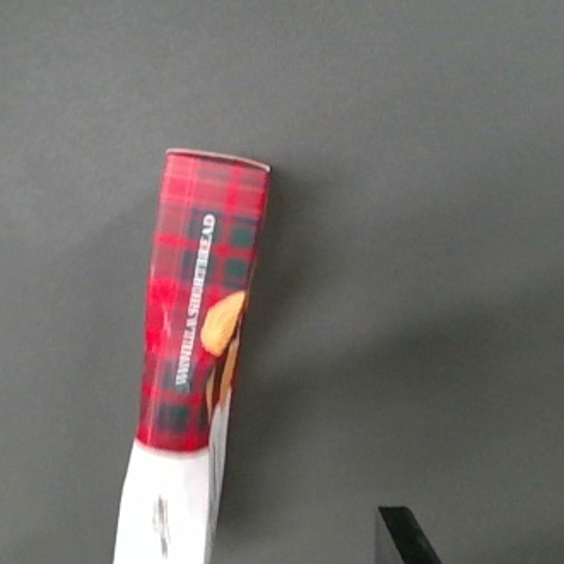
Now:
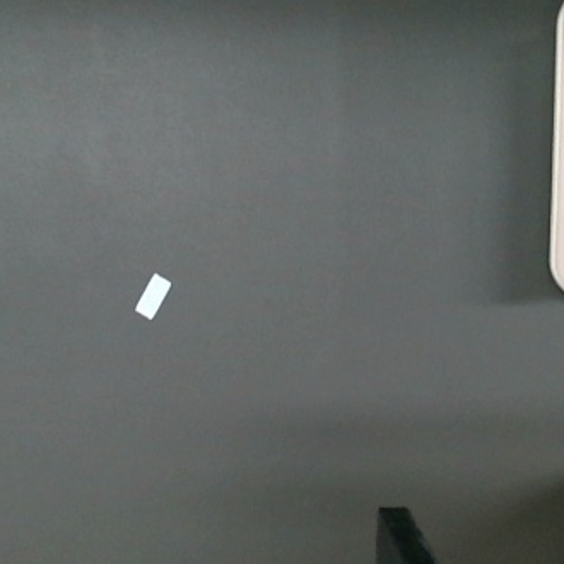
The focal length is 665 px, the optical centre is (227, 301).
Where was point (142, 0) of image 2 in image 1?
out of view
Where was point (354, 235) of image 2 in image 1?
[465, 151]
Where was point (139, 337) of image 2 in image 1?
hidden
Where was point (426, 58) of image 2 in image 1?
out of view
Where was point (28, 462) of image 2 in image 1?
out of view
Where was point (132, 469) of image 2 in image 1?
out of view
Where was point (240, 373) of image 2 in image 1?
[370, 427]
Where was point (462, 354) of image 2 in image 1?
out of view
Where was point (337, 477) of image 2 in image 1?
out of view
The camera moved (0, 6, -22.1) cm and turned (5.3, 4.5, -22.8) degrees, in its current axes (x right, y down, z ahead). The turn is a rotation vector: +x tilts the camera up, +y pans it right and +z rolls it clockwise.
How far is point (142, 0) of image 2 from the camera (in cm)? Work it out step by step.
Match in image 1: out of view, so can't triangulate
Estimated depth ~ 56.2 cm
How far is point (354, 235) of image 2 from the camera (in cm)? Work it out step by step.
Match in image 1: (465, 151)
Lens distortion: small
Corrected for the turn = (465, 151) rotated by (-5.3, -4.5, 22.8) degrees = (433, 306)
Disparity in x = 433 - 354 = 79 px
Pixels from centre = 433 - 227 = 206 px
Depth = (focal length * move right - pixels from centre * move ahead) / disparity = (665 * 0 - 206 * (-22.1)) / 79 = (0 - (-4552.6)) / 79 = 4552.6 / 79 = 57.6 cm
